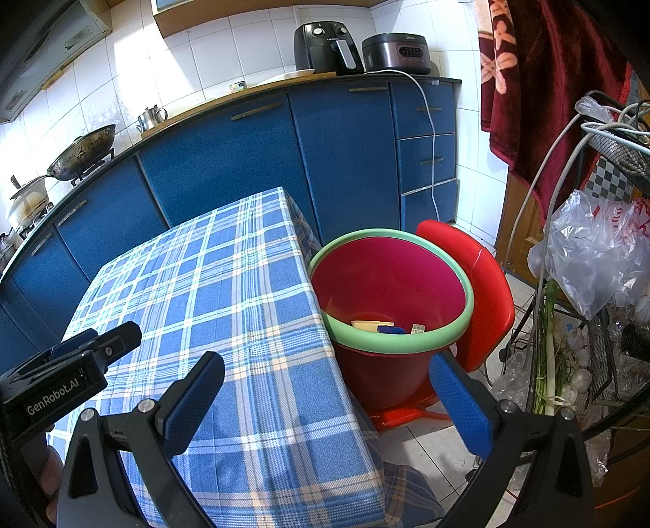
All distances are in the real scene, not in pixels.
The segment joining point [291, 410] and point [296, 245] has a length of 21.8 cm.
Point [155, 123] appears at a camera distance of 69.0 cm.
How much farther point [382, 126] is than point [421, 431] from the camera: 17.7 cm.
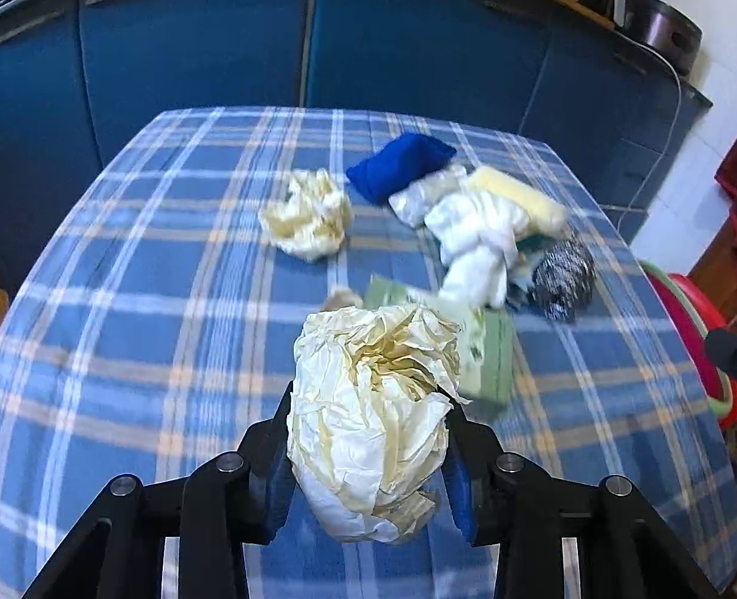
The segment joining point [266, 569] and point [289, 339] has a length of 12.1 cm.
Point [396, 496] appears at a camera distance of 8.1 cm.
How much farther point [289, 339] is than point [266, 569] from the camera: 7.9 cm.
